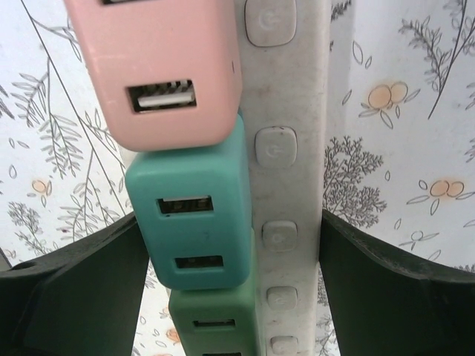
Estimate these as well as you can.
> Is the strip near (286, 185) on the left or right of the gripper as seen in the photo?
Pretty sure it's right.
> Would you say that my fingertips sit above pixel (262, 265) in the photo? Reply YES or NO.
YES.
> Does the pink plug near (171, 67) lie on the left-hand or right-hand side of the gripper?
Left for the pink plug near (171, 67).
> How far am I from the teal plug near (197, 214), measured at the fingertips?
Distance is 2.9 in.
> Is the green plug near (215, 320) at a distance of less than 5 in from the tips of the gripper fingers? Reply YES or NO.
YES
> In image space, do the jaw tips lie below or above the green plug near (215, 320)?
In the image, the jaw tips are above the green plug near (215, 320).
